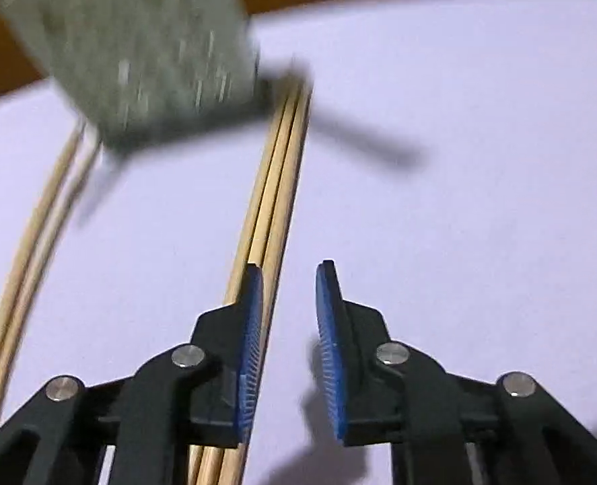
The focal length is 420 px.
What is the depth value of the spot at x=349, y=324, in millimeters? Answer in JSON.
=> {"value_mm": 94}
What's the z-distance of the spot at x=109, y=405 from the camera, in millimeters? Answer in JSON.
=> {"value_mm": 72}
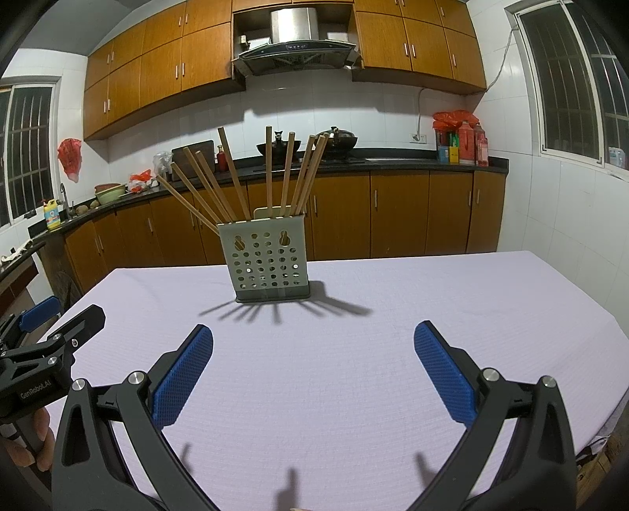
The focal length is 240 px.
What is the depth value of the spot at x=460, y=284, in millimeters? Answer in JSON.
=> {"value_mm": 397}
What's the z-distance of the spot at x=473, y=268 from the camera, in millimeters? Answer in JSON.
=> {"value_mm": 447}
